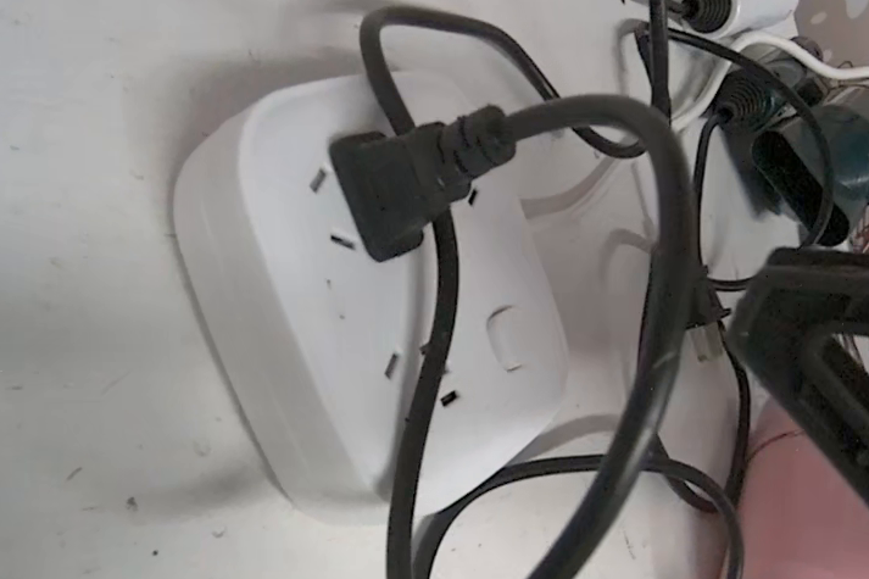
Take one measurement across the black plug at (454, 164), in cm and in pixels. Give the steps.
Actual size ≈ 4.1 cm
Edges: (349, 204), (514, 142)
Size in the image = √((514 − 349)² + (204 − 142)²) = 176 px
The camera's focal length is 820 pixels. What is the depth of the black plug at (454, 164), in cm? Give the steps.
Distance = focal length × actual size / size in the image = 820 × 4.1 / 176 = 19.1 cm
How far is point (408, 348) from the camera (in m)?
0.195
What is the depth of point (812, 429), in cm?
15.1
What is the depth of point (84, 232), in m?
0.173
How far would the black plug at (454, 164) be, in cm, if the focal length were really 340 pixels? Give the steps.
Distance = focal length × actual size / size in the image = 340 × 4.1 / 176 = 7.9 cm
